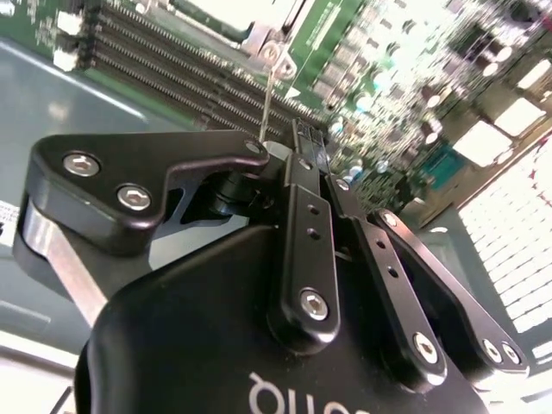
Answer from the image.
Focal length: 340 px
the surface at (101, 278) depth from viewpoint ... 3 in
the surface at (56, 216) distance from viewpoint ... 3 in
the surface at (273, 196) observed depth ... 5 in
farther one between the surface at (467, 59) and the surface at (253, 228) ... the surface at (467, 59)
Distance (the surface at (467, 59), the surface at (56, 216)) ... 7 in
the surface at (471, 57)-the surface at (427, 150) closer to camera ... the surface at (471, 57)
